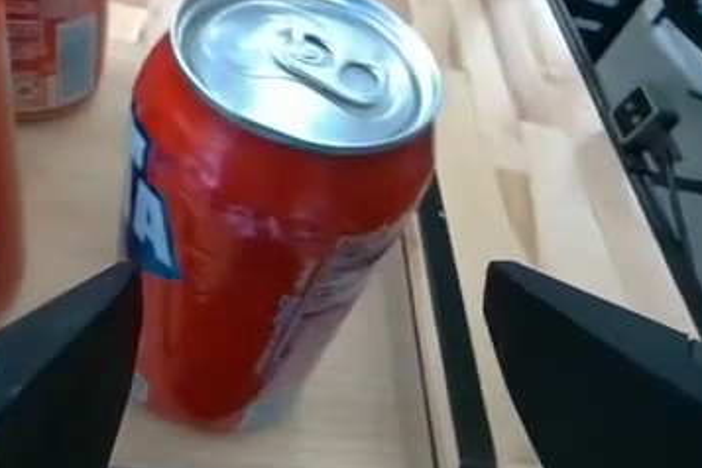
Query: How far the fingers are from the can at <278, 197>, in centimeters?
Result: 1.9
